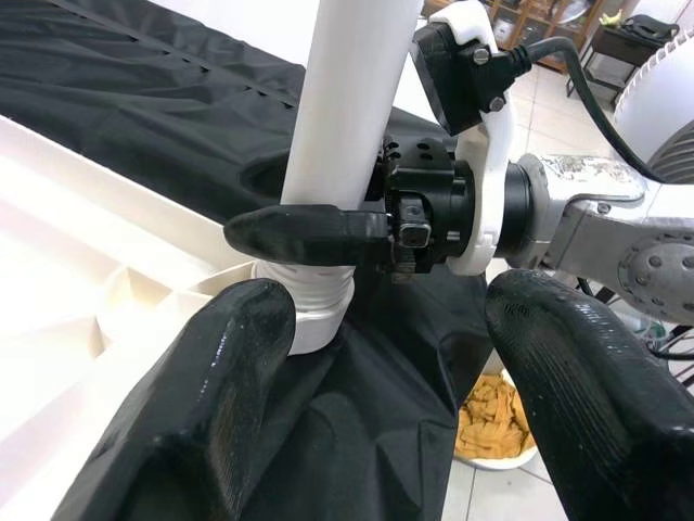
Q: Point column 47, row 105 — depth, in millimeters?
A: That's 305 millimeters.
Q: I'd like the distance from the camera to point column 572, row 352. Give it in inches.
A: That's 2.6 inches.
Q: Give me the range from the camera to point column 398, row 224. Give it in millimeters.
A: The depth is 182 millimeters.
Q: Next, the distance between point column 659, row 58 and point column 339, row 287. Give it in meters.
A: Roughly 0.361 meters in a straight line.
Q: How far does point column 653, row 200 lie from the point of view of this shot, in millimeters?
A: Estimated at 197 millimeters.
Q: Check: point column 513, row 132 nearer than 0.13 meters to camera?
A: nope
